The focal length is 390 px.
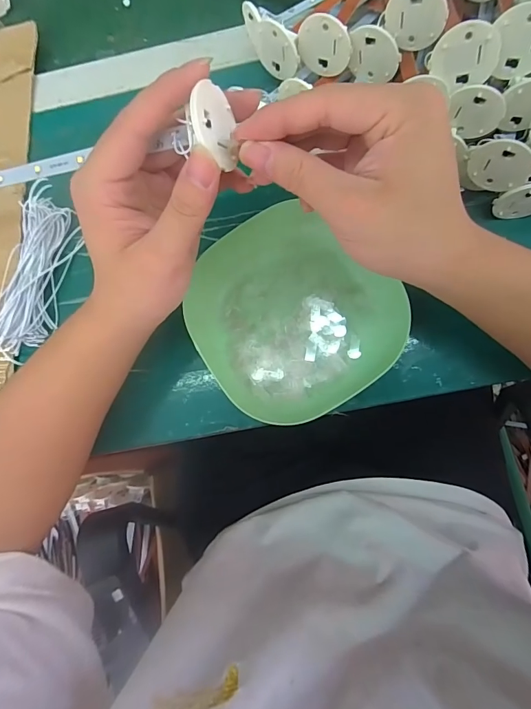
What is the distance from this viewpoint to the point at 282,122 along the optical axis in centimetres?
16.3

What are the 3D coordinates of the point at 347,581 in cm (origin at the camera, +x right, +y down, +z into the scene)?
(7.2, 19.2, 35.2)

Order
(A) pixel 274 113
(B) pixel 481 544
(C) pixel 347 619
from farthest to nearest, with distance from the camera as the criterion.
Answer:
(B) pixel 481 544
(C) pixel 347 619
(A) pixel 274 113

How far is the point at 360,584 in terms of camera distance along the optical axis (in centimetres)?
34.8

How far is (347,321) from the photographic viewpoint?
0.29 metres

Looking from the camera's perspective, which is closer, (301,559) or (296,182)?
(296,182)

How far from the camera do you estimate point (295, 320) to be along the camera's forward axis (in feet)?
0.96

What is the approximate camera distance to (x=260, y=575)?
35.8cm

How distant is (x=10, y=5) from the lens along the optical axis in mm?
375

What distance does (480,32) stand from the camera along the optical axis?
0.19m

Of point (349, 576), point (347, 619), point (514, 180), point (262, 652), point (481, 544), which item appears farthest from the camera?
point (481, 544)

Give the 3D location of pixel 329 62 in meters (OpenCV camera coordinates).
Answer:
(0.046, -0.206, 0.255)

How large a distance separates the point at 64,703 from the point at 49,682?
0.052 ft

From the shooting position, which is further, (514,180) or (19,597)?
(19,597)

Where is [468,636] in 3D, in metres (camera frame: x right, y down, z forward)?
(0.136, 0.185, 0.270)

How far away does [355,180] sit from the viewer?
6.43 inches

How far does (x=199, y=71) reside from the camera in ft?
0.54

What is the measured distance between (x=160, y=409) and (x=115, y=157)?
190mm

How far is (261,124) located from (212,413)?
0.671ft

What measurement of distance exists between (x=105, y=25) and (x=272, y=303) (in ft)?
1.06

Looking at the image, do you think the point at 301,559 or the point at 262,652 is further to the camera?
the point at 301,559

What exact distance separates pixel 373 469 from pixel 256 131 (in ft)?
1.75

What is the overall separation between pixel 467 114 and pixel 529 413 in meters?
0.32
